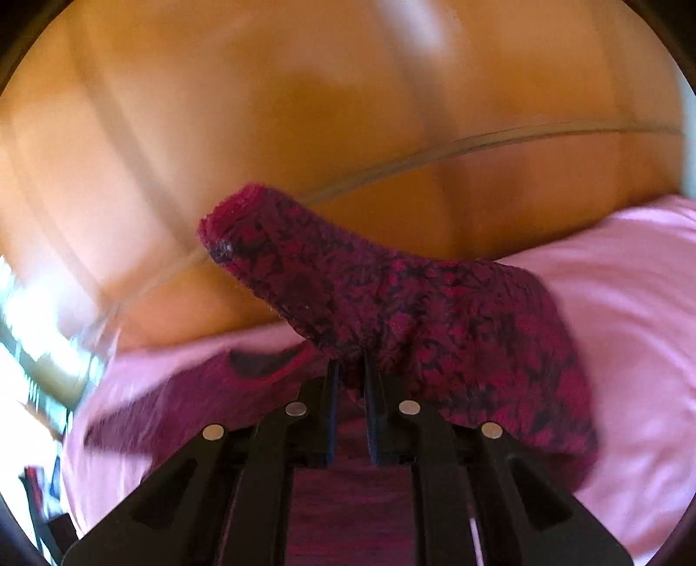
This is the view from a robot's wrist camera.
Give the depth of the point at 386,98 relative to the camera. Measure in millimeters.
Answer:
250 millimeters.
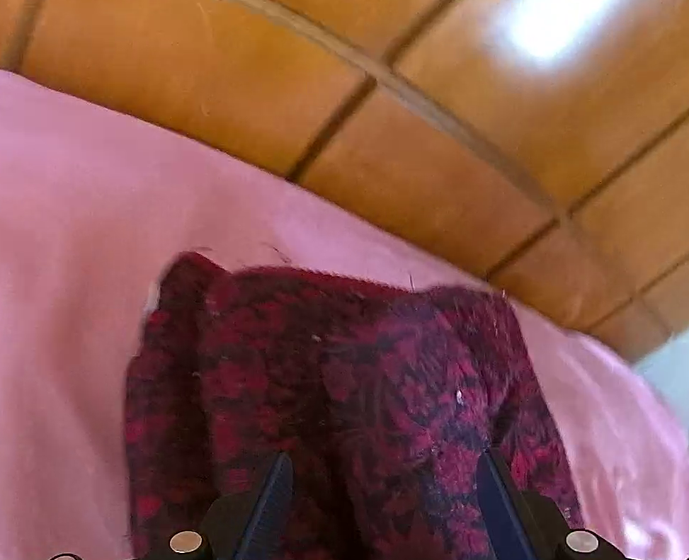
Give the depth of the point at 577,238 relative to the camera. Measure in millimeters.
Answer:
678 millimeters.
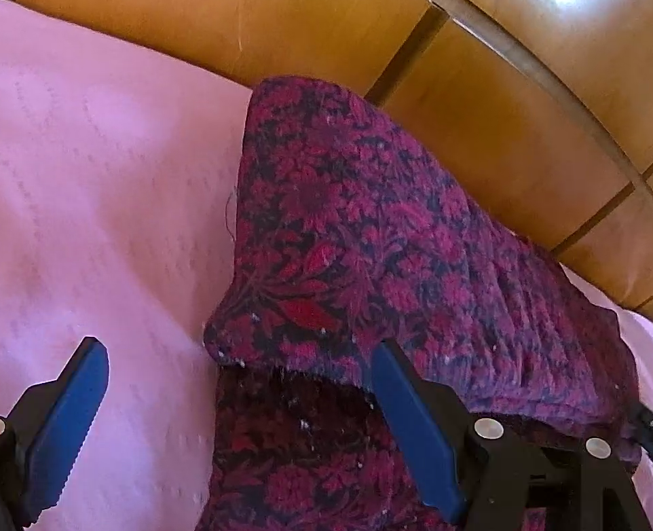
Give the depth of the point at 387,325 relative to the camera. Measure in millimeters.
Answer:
158 millimeters.
